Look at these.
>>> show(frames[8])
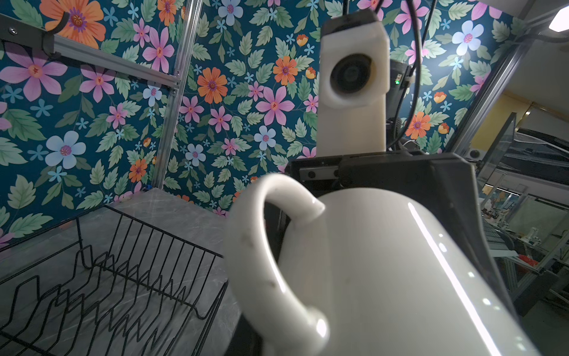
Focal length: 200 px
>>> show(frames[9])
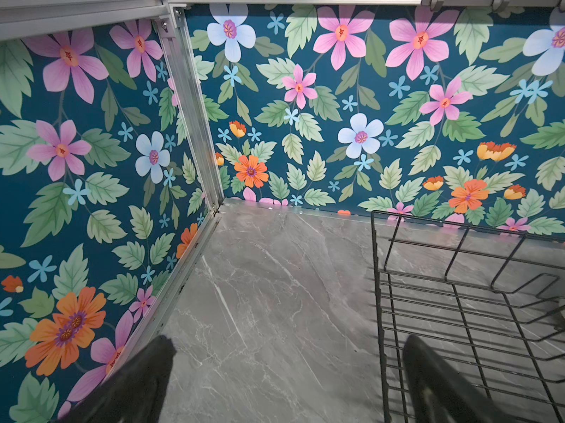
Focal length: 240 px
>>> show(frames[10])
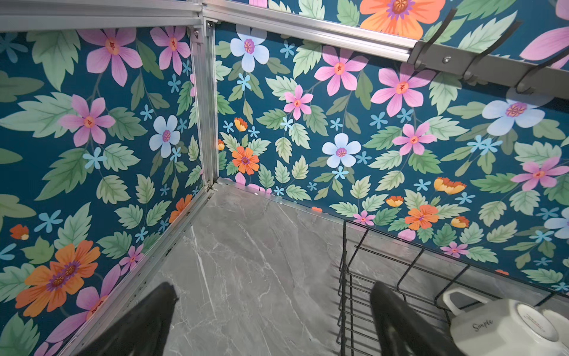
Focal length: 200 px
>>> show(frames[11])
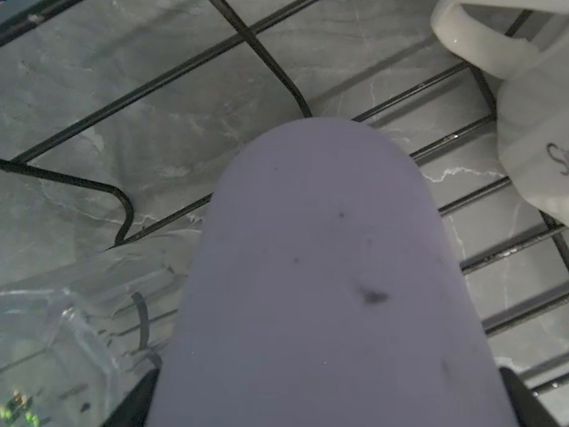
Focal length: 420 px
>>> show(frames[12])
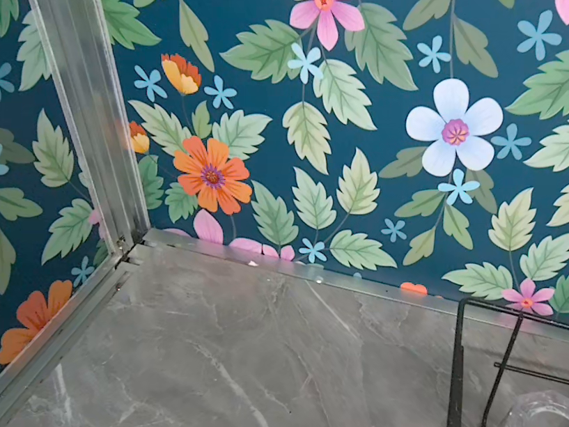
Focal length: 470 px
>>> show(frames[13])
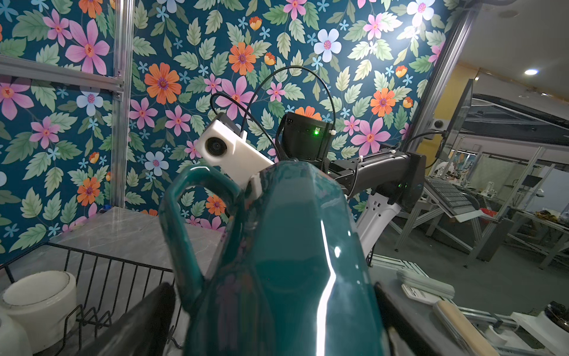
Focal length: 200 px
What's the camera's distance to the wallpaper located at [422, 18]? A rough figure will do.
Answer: Around 64 cm.
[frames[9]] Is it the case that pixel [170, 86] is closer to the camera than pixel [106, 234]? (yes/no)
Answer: No.
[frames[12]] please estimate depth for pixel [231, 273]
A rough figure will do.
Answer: Around 53 cm.
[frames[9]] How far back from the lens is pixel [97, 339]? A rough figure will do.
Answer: Around 37 cm.
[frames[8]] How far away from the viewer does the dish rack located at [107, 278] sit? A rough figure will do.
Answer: Around 44 cm.
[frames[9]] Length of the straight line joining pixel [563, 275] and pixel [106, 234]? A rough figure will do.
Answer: Around 83 cm.
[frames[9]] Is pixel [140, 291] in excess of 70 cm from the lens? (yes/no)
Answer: No.
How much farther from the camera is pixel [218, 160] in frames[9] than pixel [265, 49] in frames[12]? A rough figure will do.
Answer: 14 cm.
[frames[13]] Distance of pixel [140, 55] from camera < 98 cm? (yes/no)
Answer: Yes.
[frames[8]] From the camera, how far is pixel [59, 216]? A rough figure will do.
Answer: Around 50 cm.
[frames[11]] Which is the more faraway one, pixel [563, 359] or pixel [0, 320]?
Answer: Pixel [563, 359].
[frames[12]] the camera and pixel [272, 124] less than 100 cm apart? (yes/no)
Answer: Yes.
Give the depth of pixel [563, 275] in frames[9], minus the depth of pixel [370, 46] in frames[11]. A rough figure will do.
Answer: 24 cm.
